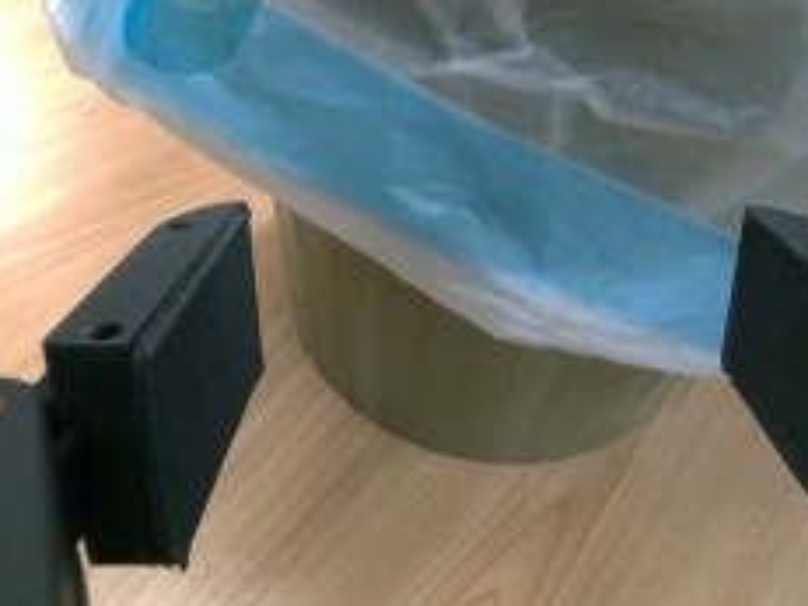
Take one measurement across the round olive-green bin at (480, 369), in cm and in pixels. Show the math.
Real span ≈ 12.1 cm
Edges: (293, 300), (613, 441)
Span in the image = √((613 - 293)² + (441 - 300)²) = 350 px
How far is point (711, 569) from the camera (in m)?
0.25
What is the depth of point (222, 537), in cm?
23.8
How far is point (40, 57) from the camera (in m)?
0.40
